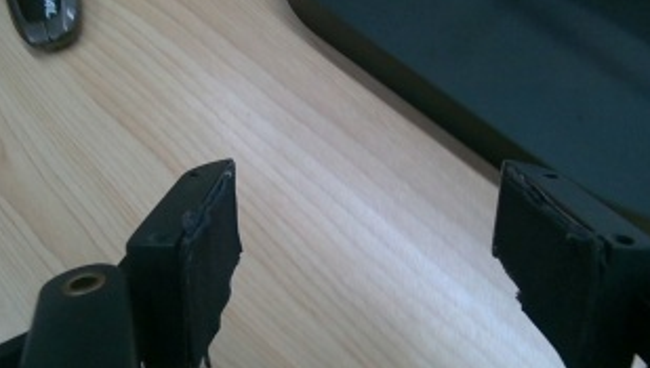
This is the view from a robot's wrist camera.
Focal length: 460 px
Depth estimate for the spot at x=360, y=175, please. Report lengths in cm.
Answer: roughly 22.5cm
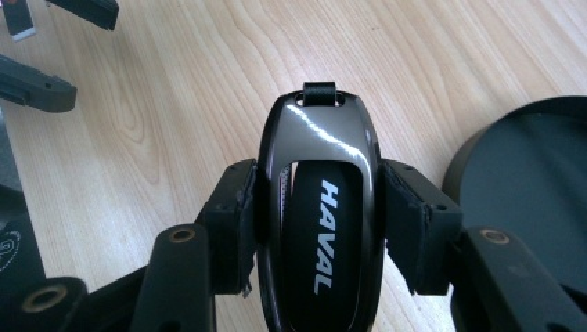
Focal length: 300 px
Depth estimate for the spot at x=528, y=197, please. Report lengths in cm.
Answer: roughly 20.8cm
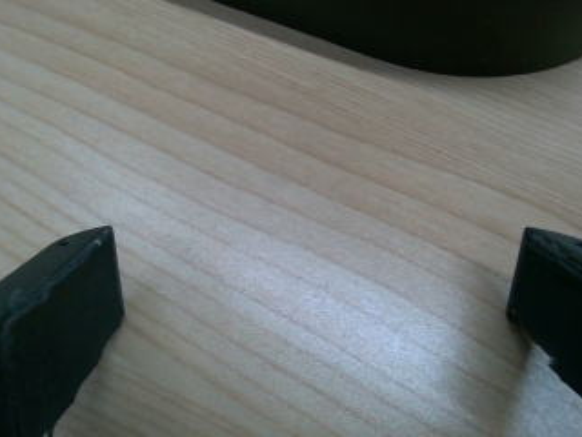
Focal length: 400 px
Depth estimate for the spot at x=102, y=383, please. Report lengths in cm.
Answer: roughly 8.8cm
